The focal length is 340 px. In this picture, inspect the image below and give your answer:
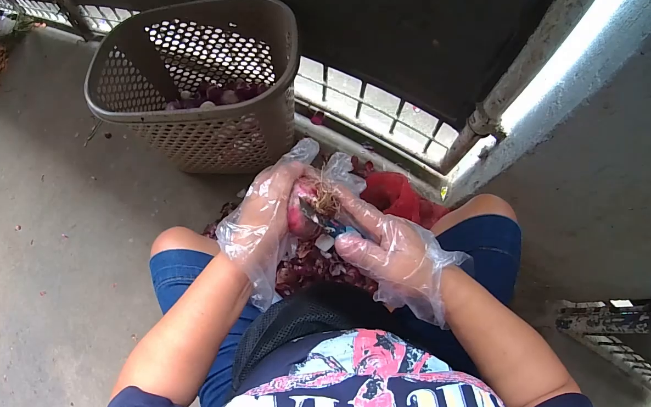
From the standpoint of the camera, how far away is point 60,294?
31.28 inches

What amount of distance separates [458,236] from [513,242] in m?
0.080

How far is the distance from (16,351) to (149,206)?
77.4 centimetres

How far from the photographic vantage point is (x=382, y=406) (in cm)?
20.7

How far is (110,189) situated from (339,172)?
0.904 meters

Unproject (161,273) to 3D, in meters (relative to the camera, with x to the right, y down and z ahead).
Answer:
(-0.245, 0.103, 0.456)

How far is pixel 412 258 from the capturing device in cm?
27.7

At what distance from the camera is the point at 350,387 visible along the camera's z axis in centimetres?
22.7

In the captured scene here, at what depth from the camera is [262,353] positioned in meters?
0.359

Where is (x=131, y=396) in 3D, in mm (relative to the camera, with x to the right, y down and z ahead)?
(-167, 169, 226)

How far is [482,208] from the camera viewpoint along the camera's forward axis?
0.437 meters

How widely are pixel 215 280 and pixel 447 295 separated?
20.8cm

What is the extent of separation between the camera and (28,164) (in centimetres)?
91.5

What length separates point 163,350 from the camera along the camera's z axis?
0.256 meters

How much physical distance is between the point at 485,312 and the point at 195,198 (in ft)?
2.614

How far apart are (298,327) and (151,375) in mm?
184

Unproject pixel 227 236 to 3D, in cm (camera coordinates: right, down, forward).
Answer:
(-8.3, 2.7, 27.8)

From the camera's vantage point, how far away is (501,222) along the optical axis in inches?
16.42
